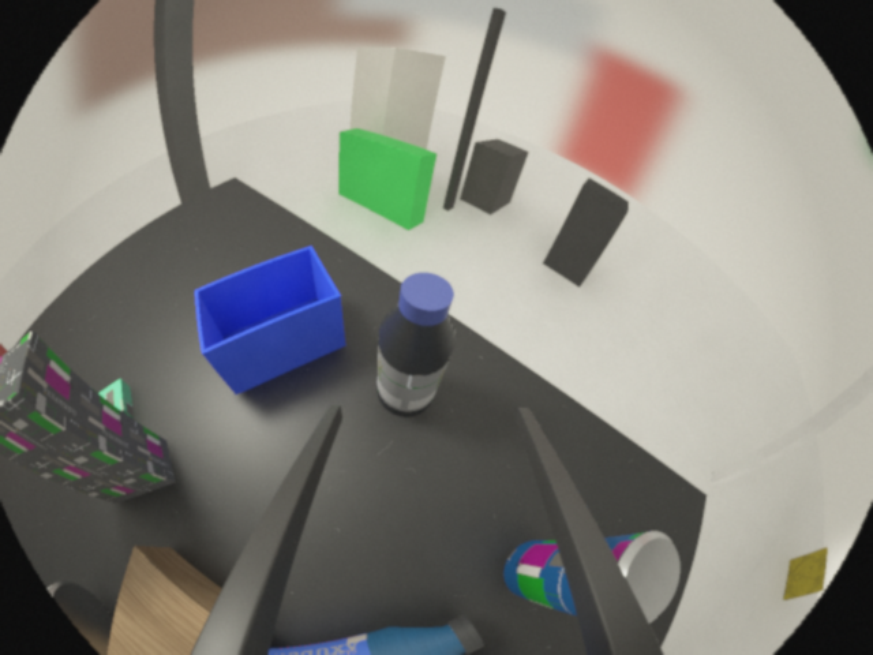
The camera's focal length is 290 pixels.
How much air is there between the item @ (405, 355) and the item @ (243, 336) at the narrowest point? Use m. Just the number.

0.050

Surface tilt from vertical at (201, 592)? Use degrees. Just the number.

0

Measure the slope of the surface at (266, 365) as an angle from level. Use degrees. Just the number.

90

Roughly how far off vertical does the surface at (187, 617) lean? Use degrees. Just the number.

90

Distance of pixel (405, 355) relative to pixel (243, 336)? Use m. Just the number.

0.127

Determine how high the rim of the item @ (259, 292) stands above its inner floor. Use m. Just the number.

0.069

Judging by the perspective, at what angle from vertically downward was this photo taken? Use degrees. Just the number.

39

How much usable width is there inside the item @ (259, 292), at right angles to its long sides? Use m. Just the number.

0.069

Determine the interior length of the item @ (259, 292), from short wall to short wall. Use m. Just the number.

0.116

